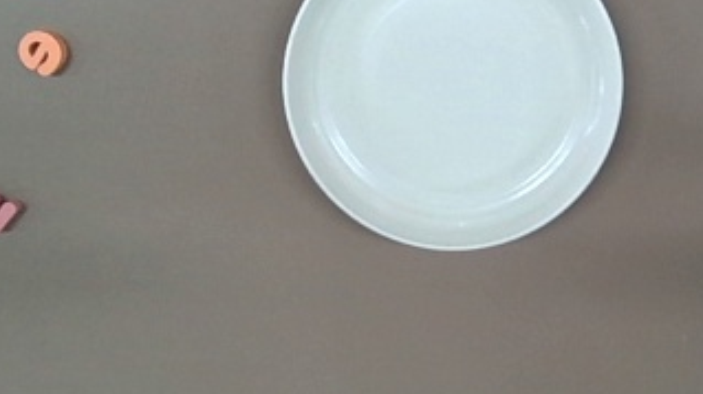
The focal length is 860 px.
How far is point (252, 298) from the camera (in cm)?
55.3
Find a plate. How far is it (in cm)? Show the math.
Pixel: (455, 71)
Endpoints: (283, 83), (620, 83)
Size in the image = 620 - 283 = 337 px
Actual size: about 19.8 cm
Distance = focal length * actual size / size in the image = 860 * 19.8 / 337 = 50.5 cm
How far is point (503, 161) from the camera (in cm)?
53.0
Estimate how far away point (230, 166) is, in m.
0.534
